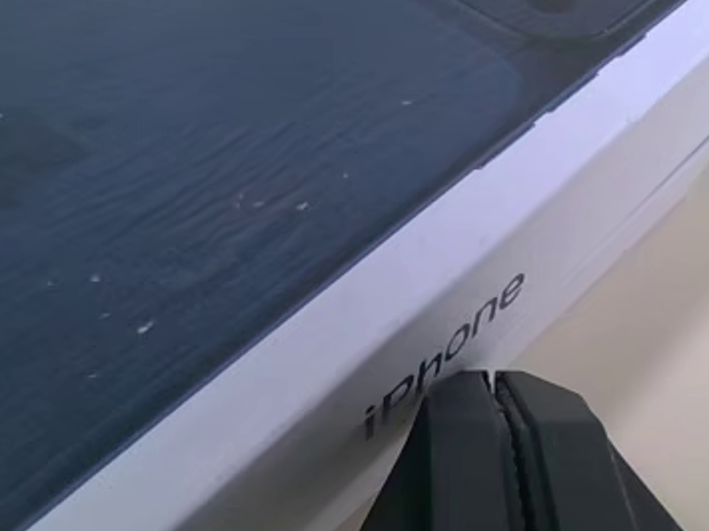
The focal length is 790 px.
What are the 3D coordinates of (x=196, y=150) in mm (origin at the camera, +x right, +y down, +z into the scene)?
(-18, -13, 94)

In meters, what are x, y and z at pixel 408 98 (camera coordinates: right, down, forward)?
(0.007, -0.020, 0.099)

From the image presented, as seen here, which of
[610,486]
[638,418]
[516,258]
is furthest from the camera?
[638,418]

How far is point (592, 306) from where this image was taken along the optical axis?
5.75 inches

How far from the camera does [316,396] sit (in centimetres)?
7.5

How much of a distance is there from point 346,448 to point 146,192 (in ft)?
0.118

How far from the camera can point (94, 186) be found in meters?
0.091

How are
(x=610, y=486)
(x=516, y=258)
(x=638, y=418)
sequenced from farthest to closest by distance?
1. (x=638, y=418)
2. (x=516, y=258)
3. (x=610, y=486)

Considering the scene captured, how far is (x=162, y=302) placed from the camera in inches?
3.19

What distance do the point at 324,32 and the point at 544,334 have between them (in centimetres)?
6.7

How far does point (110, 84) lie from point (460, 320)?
0.051 m

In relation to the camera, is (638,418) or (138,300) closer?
(138,300)

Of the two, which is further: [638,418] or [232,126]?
[638,418]

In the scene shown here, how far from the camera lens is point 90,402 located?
0.244 feet

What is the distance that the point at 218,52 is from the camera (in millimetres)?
104

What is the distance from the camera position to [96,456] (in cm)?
7.1

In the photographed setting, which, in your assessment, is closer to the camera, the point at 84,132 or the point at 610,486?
the point at 610,486

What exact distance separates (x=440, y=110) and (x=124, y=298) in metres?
0.043

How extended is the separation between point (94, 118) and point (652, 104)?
0.225ft

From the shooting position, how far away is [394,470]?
7.7 centimetres

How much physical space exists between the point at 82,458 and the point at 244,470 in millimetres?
14

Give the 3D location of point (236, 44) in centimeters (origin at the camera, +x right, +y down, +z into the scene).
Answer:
(-1.5, -2.8, 10.5)

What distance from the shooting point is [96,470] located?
0.230 ft
